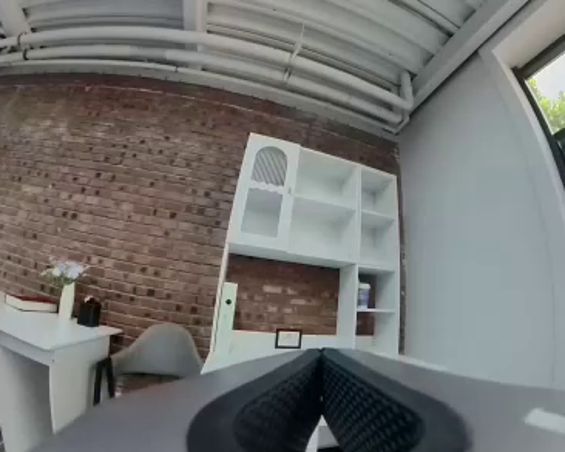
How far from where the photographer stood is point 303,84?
63.08 inches

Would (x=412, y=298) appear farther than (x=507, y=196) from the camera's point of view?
Yes

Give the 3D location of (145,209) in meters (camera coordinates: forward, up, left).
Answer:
(1.382, 0.108, 0.846)

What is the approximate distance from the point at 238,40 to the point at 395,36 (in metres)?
1.229

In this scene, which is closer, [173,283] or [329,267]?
[173,283]

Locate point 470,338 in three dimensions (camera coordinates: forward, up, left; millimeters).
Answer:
(989, -659, -1063)

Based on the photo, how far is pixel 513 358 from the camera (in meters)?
0.710

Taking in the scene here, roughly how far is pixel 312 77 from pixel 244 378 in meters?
1.981

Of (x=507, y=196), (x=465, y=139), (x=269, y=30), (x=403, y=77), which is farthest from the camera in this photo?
(x=403, y=77)

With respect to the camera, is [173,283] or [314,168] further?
[314,168]

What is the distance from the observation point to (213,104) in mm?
1713

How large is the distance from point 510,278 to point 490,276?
12.4 centimetres

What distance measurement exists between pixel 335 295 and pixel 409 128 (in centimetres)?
171.0

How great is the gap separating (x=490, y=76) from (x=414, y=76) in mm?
742

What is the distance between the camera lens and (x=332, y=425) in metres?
0.087

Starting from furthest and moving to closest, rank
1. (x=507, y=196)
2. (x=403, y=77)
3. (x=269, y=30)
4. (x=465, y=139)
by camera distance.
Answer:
(x=403, y=77) → (x=269, y=30) → (x=465, y=139) → (x=507, y=196)

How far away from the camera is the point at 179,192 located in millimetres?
1461

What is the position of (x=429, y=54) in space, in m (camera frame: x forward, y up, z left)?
(1.504, 1.517, -1.201)

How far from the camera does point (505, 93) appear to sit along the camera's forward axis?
959 mm

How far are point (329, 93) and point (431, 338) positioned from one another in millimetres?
1940

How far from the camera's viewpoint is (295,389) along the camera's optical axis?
0.273 feet

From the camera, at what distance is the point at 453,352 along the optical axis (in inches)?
42.13

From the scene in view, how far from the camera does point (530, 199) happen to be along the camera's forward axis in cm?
80.2
